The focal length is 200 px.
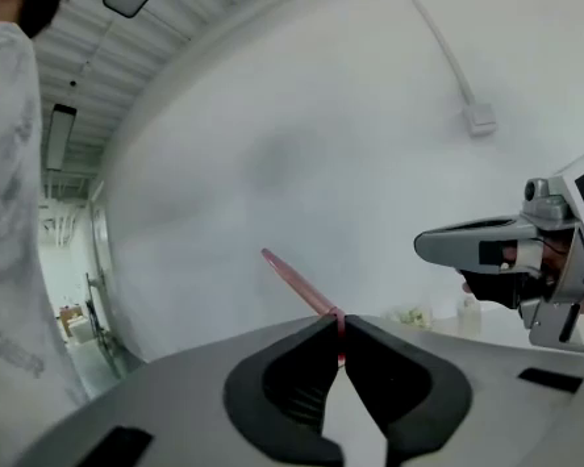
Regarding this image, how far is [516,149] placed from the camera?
0.989 ft

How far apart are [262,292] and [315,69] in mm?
874

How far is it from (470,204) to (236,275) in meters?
0.888

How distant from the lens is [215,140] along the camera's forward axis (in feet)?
2.814

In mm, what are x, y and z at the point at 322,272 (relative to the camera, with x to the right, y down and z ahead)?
(99, 132, 649)

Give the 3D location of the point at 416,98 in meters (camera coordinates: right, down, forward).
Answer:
(0.352, -0.408, 0.434)

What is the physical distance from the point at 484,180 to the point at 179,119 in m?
1.448

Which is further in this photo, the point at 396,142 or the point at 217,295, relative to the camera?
the point at 217,295

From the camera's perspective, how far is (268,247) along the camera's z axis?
749mm

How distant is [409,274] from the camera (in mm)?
507

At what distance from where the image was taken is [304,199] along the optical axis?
2.146 ft

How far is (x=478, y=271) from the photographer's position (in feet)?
0.360

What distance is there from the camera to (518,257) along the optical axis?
8.4 centimetres

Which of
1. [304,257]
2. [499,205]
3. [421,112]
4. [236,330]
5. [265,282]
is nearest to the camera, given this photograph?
[499,205]

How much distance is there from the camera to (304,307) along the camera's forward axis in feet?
2.301

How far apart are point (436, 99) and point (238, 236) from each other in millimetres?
852

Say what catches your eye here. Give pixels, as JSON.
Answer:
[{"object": "stick", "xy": [297, 284]}]

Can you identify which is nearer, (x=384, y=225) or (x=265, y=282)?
(x=384, y=225)
